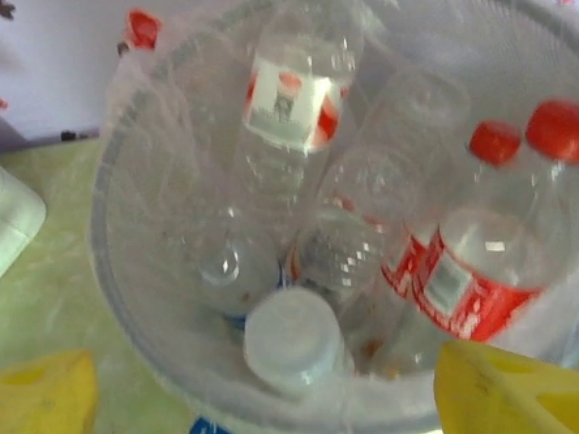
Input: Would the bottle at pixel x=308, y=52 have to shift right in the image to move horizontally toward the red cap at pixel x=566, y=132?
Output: yes
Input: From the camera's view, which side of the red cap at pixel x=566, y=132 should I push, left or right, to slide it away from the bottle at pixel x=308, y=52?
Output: left
